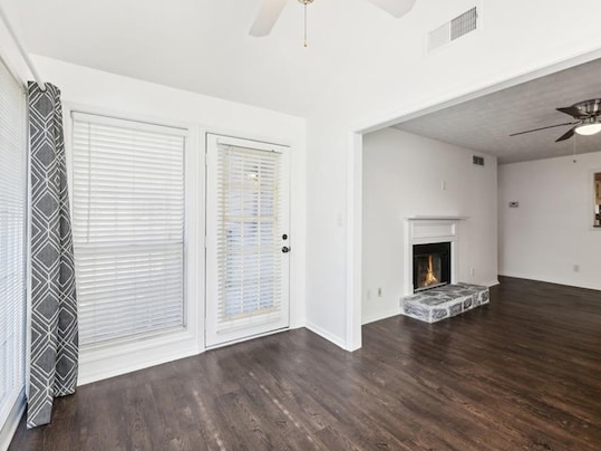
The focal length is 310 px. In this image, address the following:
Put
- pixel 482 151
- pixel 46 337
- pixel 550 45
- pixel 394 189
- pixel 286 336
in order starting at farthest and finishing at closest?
pixel 482 151 → pixel 394 189 → pixel 286 336 → pixel 46 337 → pixel 550 45

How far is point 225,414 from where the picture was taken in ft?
6.99

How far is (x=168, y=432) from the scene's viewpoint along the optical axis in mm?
1975

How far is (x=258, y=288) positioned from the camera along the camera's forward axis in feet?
11.4

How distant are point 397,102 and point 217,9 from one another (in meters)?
1.48

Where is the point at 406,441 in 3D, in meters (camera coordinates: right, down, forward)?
(0.63, 1.28, 1.82)

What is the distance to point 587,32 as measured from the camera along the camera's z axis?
57.9 inches

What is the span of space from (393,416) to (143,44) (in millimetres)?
3111

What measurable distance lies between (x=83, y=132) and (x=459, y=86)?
9.53ft

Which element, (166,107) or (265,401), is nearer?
(265,401)

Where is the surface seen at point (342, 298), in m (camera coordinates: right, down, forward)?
(0.44, 0.75, 3.17)

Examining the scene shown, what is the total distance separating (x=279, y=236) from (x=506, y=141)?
396 centimetres

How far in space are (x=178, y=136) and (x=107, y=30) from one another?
99 centimetres

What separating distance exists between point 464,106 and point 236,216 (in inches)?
109

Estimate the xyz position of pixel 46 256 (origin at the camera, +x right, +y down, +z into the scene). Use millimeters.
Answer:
(-1696, 205, 2157)

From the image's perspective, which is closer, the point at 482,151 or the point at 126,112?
the point at 126,112

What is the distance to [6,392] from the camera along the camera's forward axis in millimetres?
1975

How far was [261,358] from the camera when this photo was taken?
2.94m

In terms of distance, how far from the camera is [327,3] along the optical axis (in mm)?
1829

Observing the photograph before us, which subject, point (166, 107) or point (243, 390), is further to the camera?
point (166, 107)

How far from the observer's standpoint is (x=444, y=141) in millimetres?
4810

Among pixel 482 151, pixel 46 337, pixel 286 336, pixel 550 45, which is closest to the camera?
pixel 550 45

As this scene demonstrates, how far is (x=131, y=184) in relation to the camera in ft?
9.06
